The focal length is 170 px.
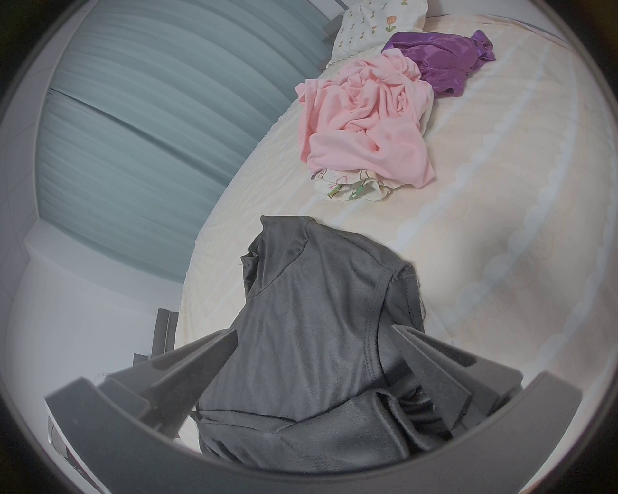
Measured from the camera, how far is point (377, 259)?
0.474 feet

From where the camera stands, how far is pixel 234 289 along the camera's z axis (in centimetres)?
35.7

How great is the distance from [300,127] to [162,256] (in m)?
2.316

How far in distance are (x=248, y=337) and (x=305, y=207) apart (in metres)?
0.233

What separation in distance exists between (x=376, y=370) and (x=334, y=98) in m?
0.297

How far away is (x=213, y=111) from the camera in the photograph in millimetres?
923

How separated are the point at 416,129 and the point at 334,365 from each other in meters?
0.226

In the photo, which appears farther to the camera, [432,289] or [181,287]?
[181,287]

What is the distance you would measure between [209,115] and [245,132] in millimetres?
319

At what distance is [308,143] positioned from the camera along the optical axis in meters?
0.227

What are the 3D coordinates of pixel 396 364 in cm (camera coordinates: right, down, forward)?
(6.7, 9.0, 10.3)

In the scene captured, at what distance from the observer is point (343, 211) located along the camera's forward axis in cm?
21.0

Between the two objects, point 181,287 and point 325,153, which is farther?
point 181,287

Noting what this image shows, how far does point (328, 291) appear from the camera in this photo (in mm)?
171

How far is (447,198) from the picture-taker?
0.124 m

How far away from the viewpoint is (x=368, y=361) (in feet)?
0.387

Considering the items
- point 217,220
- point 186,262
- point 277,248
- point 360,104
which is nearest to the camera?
point 360,104

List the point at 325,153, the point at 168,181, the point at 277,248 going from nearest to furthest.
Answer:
the point at 325,153 < the point at 277,248 < the point at 168,181

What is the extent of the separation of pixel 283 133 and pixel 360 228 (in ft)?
2.110

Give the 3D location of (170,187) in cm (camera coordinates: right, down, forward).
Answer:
(-125.9, -54.6, 120.1)

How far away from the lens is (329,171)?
0.208m

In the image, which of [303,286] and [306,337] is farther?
[303,286]

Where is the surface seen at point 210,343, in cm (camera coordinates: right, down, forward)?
(-4.7, 4.6, 6.5)
